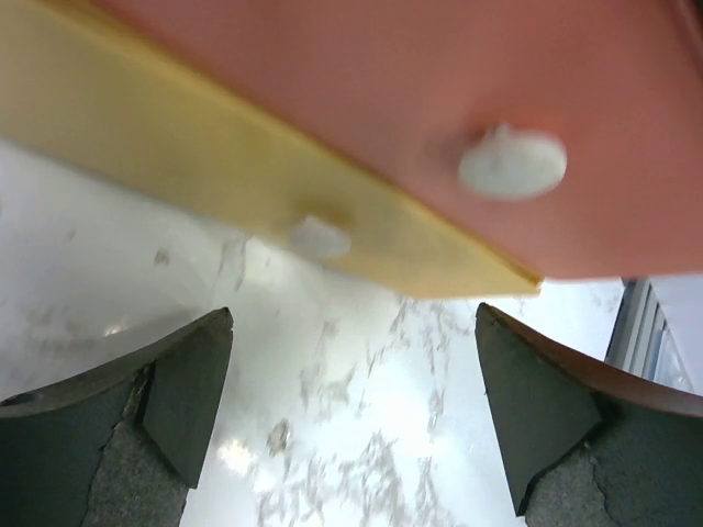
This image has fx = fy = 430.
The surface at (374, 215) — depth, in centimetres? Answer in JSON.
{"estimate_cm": 13.0}
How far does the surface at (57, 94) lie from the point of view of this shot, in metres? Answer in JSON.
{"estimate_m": 0.097}
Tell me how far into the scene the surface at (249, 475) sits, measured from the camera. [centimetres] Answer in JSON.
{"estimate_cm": 16.0}
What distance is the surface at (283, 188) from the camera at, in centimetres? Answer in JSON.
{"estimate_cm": 12.3}
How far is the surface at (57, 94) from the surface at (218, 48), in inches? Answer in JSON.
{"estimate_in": 1.9}
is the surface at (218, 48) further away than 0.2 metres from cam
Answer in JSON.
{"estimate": false}
